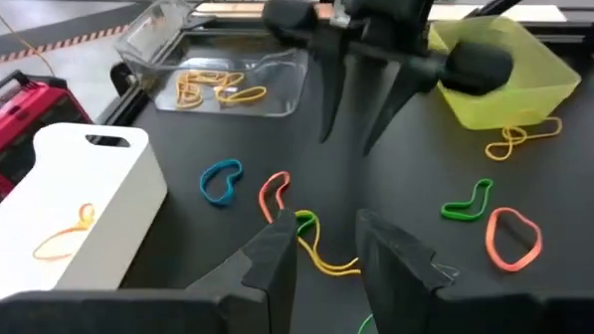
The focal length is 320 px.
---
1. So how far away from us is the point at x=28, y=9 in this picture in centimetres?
Roughly 297.3 cm
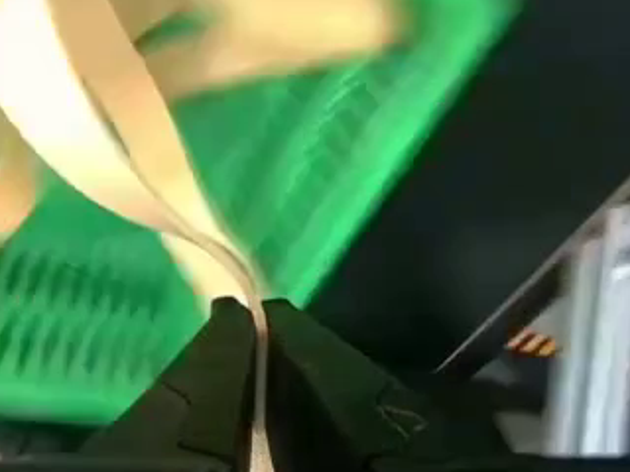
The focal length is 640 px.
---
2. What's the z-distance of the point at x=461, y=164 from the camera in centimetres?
Roughly 23.5 cm
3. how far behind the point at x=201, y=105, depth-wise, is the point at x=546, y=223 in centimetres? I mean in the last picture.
Roughly 8.7 cm
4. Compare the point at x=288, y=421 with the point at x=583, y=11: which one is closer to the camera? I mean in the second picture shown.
The point at x=288, y=421
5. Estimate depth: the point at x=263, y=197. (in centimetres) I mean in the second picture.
Roughly 18.2 cm
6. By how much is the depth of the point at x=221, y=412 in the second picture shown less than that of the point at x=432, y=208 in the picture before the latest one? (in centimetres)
28.3 cm
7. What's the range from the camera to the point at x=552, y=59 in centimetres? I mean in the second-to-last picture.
Roughly 41.3 cm
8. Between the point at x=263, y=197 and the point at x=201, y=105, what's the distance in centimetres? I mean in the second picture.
Roughly 3.2 cm
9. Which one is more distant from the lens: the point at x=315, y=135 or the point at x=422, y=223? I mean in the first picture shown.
The point at x=315, y=135
